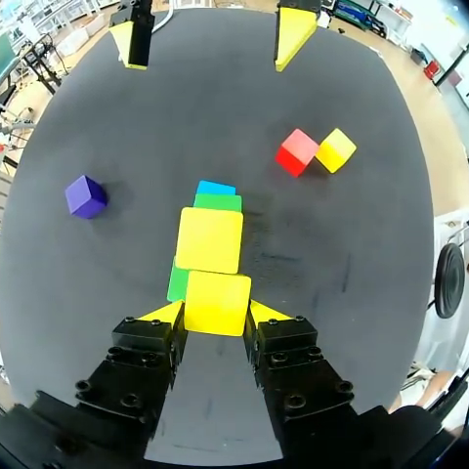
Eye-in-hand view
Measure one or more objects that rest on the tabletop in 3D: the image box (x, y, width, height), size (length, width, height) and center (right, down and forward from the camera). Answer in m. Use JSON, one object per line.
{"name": "purple cube", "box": [65, 175, 42, 44], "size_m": [0.035, 0.034, 0.030], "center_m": [-0.148, -0.035, 0.169]}
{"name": "red cube", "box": [276, 129, 44, 48], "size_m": [0.032, 0.031, 0.029], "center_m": [0.062, -0.079, 0.186]}

